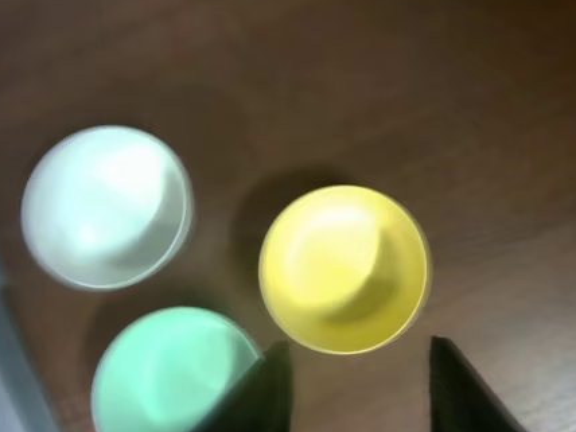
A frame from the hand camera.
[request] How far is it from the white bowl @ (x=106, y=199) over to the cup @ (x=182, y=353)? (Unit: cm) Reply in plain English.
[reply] The white bowl @ (x=106, y=199) and the cup @ (x=182, y=353) are 14.0 cm apart.
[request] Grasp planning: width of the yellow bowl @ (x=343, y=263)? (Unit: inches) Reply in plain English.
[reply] The true width of the yellow bowl @ (x=343, y=263) is 5.1 in.
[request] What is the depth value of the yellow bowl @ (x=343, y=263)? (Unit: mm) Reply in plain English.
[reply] From the viewpoint of this photo, the yellow bowl @ (x=343, y=263) is 359 mm away.
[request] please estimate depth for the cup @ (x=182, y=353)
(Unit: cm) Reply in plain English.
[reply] The cup @ (x=182, y=353) has a depth from the camera of 34.4 cm.
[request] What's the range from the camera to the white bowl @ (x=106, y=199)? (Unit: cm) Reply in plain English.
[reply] Measured from the camera, the white bowl @ (x=106, y=199) is 35.8 cm away.
